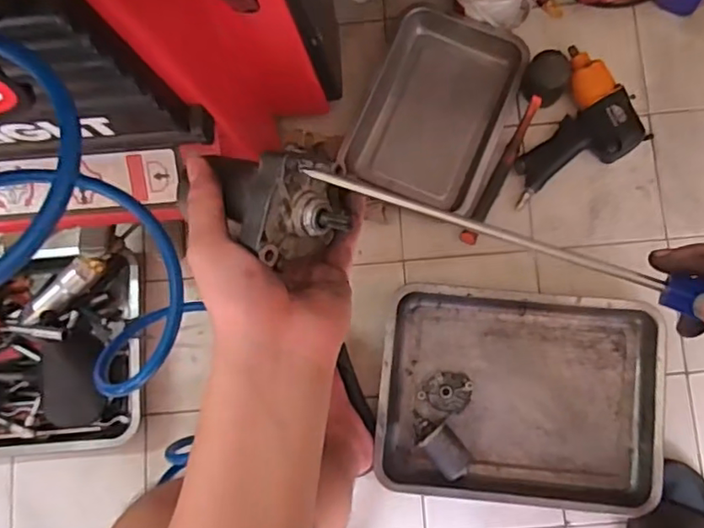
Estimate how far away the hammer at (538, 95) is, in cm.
86.0
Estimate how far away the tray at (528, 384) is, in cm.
82.9
